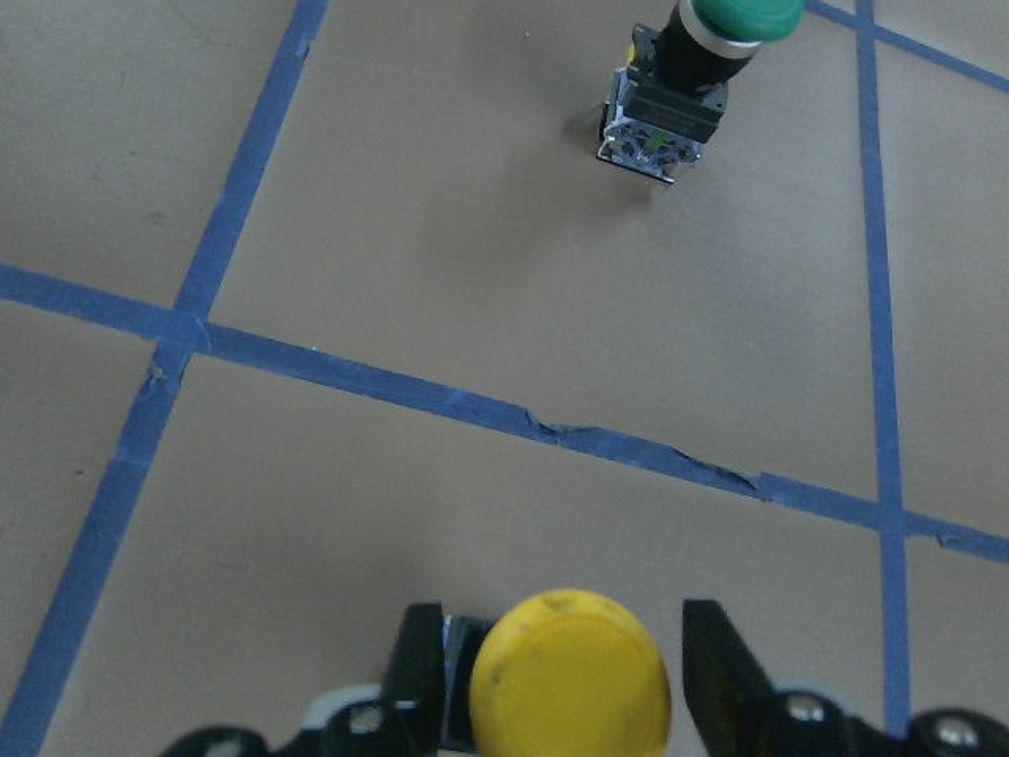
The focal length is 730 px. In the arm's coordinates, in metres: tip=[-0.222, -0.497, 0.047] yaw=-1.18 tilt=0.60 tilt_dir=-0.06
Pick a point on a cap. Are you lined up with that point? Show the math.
Cap: at (571, 675)
Going straight down, the gripper lands at: (561, 642)
Error right in the image ≈ -0.005 m
Error up in the image ≈ -0.008 m
Image right, in the arm's axes = (cos(yaw), sin(yaw)) = (cos(-1.18), sin(-1.18)) = (0.381, -0.925)
Image up, in the arm's axes = (-sin(yaw), cos(yaw)) = (0.925, 0.381)
Move = error right × image right + error up × image up = -0.005 × (0.381, -0.925) + (-0.008) × (0.925, 0.381) = (-0.009, 0.002) m
Target = tip + move = (-0.222, -0.497) + (-0.009, 0.002) = (-0.231, -0.495) m
Length of the move = √((-0.009)² + 0.002²) = 0.009 m
Lined up (within 0.02 m)? 0.009 < 0.02, so yes
